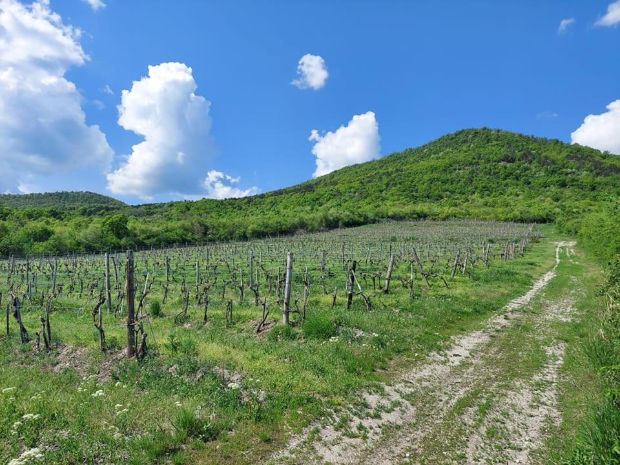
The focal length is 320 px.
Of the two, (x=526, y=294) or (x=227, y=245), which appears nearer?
(x=526, y=294)

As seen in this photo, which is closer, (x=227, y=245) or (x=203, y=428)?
(x=203, y=428)

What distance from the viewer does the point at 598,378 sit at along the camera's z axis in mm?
6715

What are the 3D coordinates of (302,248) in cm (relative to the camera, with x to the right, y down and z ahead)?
(-116, 247, 5006)

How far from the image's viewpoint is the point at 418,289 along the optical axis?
1761cm

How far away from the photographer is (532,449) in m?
5.12

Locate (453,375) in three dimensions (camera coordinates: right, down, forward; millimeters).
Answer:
(3496, 3480, 7805)

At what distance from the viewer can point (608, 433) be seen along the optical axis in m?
4.34

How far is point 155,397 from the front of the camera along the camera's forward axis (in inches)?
247

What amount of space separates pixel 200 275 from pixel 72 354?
18.7 m

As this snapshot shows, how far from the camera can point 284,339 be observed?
380 inches

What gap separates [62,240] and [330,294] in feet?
219

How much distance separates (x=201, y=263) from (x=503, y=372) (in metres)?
34.7

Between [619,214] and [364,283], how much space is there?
13252 mm

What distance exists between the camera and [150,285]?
837 inches

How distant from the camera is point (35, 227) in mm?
63688

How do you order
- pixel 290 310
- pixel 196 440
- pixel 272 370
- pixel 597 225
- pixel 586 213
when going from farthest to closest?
1. pixel 586 213
2. pixel 597 225
3. pixel 290 310
4. pixel 272 370
5. pixel 196 440

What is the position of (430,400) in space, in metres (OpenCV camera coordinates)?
(2.46, 3.44, 6.56)

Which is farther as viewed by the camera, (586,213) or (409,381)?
(586,213)

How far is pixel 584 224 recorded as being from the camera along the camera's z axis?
35.7m

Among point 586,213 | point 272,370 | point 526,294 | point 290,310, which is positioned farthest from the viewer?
point 586,213

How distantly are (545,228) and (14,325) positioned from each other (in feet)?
291

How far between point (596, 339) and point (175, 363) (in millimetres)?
10428
